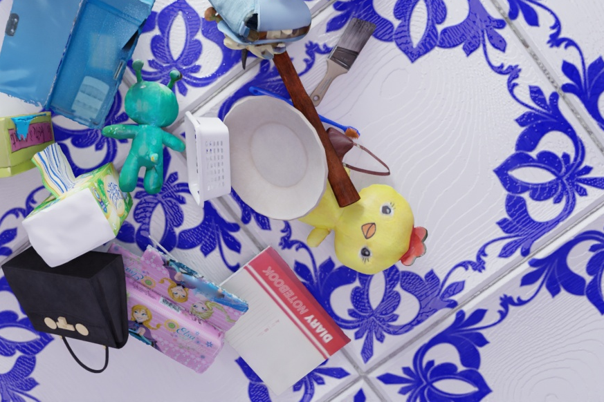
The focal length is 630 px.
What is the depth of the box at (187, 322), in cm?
96.5
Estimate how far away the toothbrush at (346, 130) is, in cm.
95.4
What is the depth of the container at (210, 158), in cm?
93.0
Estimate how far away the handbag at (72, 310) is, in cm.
95.4
